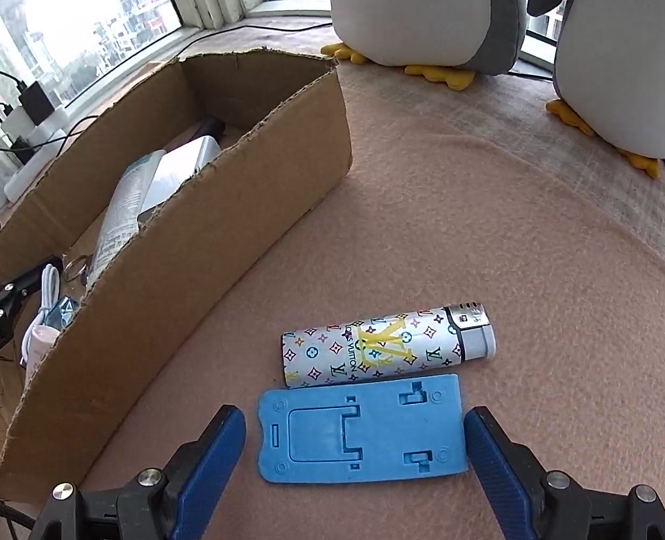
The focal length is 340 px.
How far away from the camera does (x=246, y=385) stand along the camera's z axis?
13.0 cm

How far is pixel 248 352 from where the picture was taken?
0.138 m

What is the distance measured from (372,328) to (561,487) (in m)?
0.086

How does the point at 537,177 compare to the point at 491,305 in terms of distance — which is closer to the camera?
the point at 491,305

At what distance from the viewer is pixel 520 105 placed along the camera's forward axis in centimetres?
21.1

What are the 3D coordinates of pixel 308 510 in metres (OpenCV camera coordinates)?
(-0.010, 0.088, 0.100)

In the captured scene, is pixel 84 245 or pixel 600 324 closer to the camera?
pixel 600 324

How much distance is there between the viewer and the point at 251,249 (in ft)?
0.481

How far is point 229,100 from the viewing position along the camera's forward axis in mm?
206

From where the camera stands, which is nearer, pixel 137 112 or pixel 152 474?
pixel 152 474

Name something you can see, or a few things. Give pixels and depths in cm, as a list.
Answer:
- patterned lighter (386, 345): 11.9 cm
- table (541, 247): 14.1 cm
- flat blue phone stand (361, 437): 10.7 cm

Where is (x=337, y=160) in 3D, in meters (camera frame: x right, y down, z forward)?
(0.002, -0.055, 0.162)

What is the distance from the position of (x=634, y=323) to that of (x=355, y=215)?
15.2cm

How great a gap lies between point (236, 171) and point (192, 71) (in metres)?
0.168

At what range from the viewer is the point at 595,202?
15.4 cm

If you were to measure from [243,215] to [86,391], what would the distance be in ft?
0.309

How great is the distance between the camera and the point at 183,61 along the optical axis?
20.3cm

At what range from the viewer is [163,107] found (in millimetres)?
216
